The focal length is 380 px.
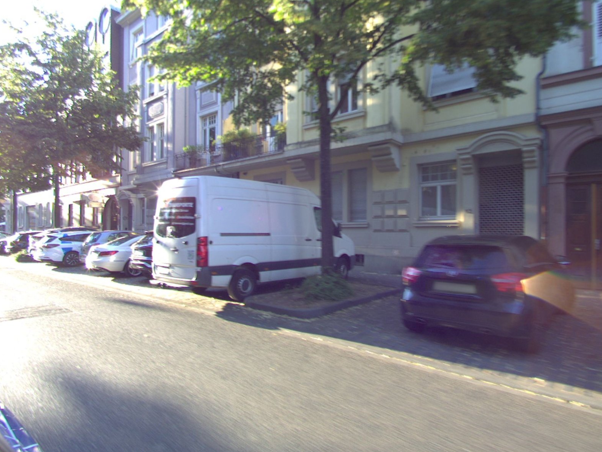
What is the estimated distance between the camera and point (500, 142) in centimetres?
1027

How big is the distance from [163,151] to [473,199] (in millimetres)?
17019

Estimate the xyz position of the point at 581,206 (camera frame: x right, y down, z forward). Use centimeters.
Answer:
(704, -47, 952)

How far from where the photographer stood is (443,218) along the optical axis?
11849mm

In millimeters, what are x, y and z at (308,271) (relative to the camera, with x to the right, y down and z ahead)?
(197, 1138, 9698)

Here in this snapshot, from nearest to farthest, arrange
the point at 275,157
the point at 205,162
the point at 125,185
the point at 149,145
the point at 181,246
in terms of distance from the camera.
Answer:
the point at 181,246 < the point at 275,157 < the point at 205,162 < the point at 149,145 < the point at 125,185

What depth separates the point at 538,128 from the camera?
391 inches

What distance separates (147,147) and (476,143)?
18.7 metres

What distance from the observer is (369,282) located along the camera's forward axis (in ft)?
36.1

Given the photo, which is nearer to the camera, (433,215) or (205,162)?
(433,215)

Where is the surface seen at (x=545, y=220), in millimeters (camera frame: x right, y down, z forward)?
(6299, -152, 9784)

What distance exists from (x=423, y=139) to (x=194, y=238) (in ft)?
26.1

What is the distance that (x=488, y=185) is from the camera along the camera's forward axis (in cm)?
1107

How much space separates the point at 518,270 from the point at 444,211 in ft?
25.9

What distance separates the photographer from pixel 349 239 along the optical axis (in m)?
11.2

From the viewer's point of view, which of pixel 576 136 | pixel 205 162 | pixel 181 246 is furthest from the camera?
pixel 205 162

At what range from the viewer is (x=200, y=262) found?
7346mm

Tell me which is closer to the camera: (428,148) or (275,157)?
(428,148)

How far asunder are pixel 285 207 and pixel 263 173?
8.10m

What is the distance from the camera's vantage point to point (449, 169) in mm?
12021

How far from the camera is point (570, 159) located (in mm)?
9688

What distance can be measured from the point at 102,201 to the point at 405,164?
24449 mm

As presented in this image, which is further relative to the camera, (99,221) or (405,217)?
(99,221)
